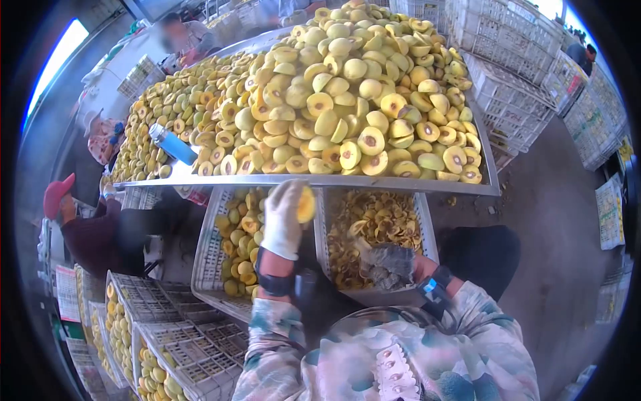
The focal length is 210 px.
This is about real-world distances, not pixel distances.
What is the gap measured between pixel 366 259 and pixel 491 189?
0.346m

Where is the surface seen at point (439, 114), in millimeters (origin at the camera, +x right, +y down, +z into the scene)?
(292, -241, 436)

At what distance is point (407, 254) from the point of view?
35.3 centimetres

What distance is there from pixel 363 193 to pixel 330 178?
317mm

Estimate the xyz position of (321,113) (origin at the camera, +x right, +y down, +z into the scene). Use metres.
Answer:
(-0.014, -0.215, 0.439)

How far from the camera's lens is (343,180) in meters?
0.447

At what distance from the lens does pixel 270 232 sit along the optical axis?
1.073ft

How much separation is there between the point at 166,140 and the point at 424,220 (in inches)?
36.58

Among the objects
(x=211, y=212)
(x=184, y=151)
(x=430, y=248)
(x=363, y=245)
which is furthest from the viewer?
(x=211, y=212)

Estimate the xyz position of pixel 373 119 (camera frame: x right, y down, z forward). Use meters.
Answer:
(0.105, -0.199, 0.432)

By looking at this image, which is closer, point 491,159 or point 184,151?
point 491,159

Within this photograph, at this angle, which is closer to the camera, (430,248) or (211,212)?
(430,248)

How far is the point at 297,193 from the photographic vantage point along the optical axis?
1.071ft

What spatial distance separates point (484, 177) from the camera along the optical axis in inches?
16.20

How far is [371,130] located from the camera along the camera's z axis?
0.425 meters

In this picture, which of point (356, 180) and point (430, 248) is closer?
point (356, 180)

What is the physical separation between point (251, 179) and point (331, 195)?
333 mm

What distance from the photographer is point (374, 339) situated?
0.274 meters

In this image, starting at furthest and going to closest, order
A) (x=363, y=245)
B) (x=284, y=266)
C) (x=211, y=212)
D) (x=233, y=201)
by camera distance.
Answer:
(x=233, y=201) → (x=211, y=212) → (x=363, y=245) → (x=284, y=266)

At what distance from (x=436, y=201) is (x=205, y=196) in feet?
3.426

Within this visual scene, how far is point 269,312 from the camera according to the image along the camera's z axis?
305mm

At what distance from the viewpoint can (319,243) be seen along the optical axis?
1.967 feet

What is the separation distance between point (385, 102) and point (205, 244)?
2.597ft
